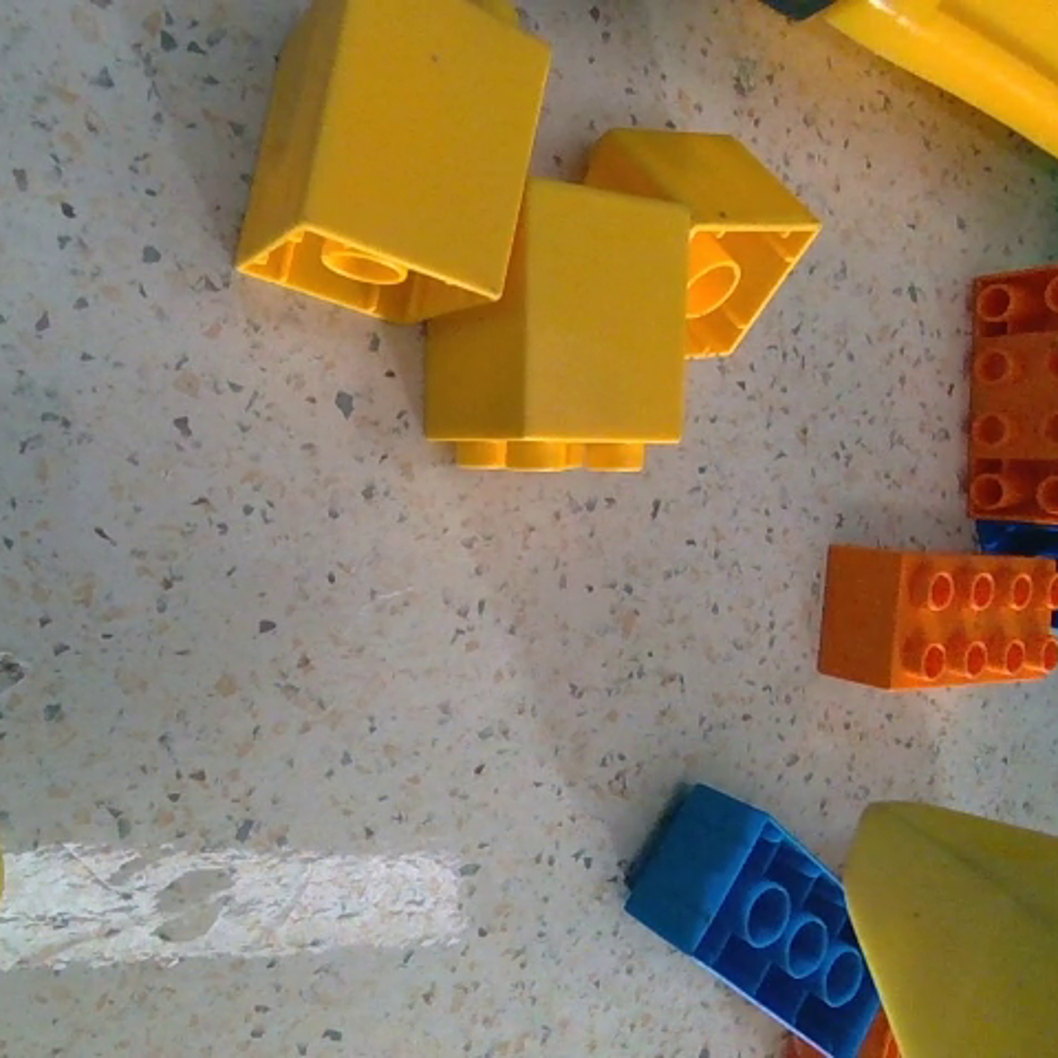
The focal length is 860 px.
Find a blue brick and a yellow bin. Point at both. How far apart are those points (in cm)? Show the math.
Blue brick: pixel (728, 887), depth ~ 16.6 cm
Yellow bin: pixel (1028, 60), depth ~ 16.5 cm
Difference across the image ~ 17.1 cm
Depth difference = 16.6 - 16.5 = 0.1 cm
Straight-line distance = sqrt(difference across the image**2 + depth difference**2) = sqrt(17.1**2 + 0.1**2) = 17.1 cm
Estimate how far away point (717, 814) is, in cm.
17.7
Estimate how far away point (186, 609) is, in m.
0.138
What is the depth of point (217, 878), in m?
0.144
